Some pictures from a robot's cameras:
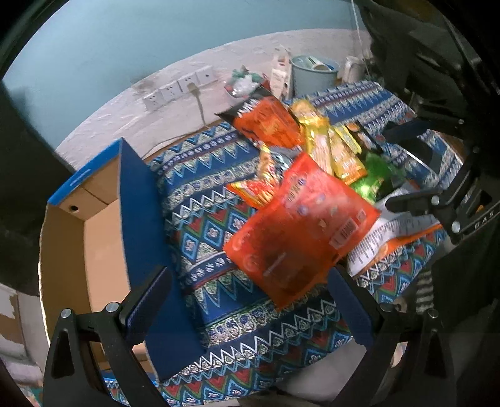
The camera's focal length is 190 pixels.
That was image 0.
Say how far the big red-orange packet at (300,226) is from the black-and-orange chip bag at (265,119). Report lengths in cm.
Approximately 16.0 centimeters
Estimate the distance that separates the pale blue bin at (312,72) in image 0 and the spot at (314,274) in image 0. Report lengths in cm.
Approximately 83.0 centimeters
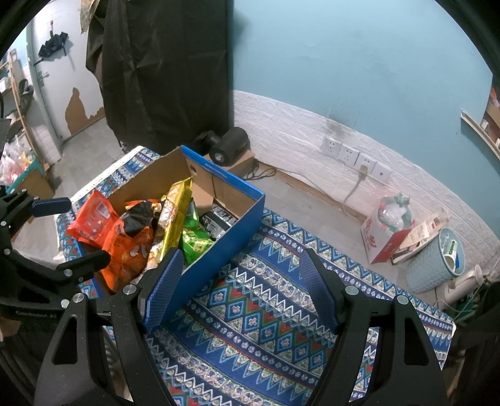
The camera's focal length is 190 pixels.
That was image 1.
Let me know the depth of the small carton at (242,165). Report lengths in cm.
Approximately 99.5 centimeters
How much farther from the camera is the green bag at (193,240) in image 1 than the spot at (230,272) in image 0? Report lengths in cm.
7.0 centimeters
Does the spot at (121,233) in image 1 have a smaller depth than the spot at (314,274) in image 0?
No
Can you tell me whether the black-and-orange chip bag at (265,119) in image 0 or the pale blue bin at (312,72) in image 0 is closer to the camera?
The black-and-orange chip bag
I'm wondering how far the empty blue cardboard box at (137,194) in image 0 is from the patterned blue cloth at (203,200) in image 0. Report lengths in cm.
Approximately 9.6 centimeters
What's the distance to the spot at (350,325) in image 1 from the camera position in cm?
Approximately 5.1 centimeters
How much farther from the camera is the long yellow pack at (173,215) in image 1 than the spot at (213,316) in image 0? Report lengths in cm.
8.3 centimeters
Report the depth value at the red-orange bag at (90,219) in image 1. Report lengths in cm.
Approximately 27.3 centimeters
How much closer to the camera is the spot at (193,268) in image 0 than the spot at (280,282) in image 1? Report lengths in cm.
8.8 centimeters
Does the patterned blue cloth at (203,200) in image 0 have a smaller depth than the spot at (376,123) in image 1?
Yes
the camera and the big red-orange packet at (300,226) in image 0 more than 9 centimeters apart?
Yes
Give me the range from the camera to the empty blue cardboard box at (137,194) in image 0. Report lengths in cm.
Approximately 22.1 centimeters
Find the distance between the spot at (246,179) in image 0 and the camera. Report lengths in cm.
Approximately 29.9 centimeters
